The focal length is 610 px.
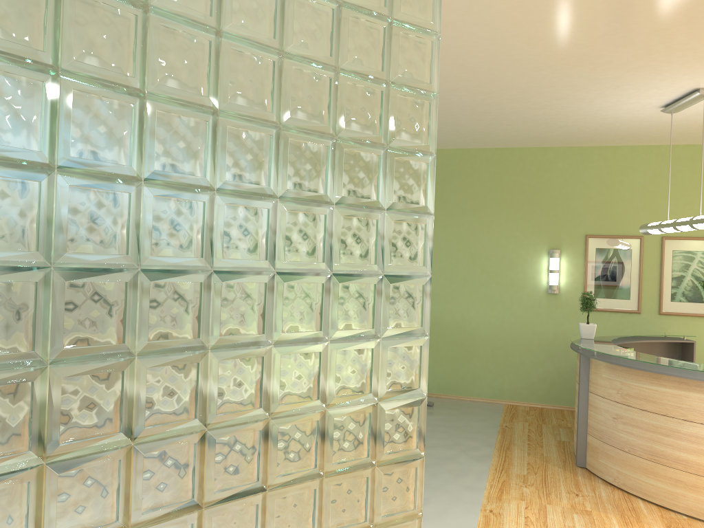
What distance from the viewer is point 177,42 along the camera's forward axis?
1.45 metres

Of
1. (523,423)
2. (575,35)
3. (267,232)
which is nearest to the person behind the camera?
(267,232)

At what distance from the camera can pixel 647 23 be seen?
13.3ft

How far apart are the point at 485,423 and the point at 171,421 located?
630 cm

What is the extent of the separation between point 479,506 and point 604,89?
12.4 feet

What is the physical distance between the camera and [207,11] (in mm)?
1510

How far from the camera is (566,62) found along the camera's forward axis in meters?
4.86

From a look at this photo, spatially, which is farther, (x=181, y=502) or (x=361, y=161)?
(x=361, y=161)

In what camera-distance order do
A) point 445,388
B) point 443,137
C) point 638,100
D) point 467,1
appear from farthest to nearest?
point 445,388 → point 443,137 → point 638,100 → point 467,1

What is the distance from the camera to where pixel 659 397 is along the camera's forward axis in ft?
15.9

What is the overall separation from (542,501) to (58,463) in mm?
4415

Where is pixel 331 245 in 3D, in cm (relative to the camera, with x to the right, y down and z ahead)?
(-6, -6, 179)

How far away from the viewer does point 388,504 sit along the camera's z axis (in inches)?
76.5

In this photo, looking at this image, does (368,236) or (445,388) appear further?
(445,388)

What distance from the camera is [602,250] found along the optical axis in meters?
7.98

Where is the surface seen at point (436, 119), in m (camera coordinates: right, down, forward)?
(0.28, -0.48, 2.02)

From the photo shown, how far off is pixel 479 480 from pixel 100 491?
449 centimetres

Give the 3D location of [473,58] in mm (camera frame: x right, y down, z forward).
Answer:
(964, -1636, 4844)

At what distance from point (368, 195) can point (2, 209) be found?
39.9 inches

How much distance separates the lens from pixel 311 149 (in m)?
1.74

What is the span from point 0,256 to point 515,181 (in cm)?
779

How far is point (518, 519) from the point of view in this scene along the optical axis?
4479mm
